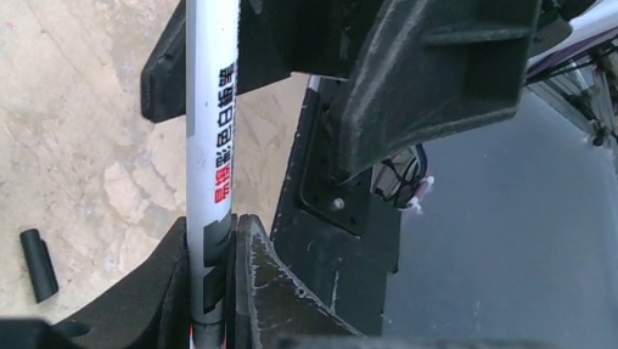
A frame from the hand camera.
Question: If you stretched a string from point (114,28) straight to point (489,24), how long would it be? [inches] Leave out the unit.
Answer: 12.7

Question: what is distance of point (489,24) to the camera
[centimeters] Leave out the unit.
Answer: 15.1

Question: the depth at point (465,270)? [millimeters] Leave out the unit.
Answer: 527

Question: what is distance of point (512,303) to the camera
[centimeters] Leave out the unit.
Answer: 55.3

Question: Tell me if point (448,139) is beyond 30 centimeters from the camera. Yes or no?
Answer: yes

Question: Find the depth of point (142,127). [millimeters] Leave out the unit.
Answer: 372

